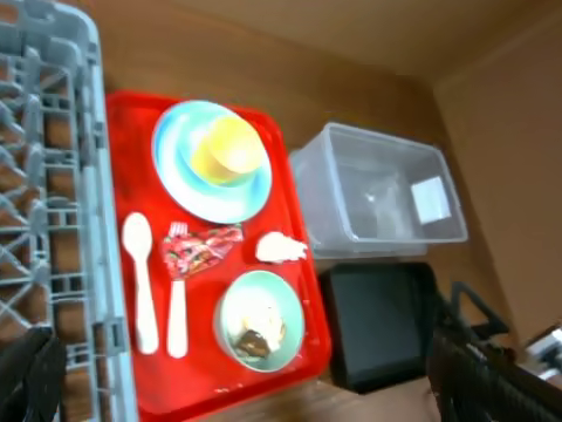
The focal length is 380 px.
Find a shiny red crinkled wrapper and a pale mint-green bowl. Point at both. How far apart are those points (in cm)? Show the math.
Shiny red crinkled wrapper: at (194, 251), depth ≈ 48.2 cm
Pale mint-green bowl: at (265, 280), depth ≈ 50.8 cm
Difference across the image ≈ 9.9 cm
Depth difference = 50.8 − 48.2 = 2.6 cm
Total distance = √(difference across the image² + depth difference²) = √(9.9² + 2.6²) = 10.2 cm
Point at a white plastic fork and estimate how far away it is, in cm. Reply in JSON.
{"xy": [179, 229], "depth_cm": 48.7}
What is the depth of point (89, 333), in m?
0.390
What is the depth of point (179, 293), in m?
0.455
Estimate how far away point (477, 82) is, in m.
0.889
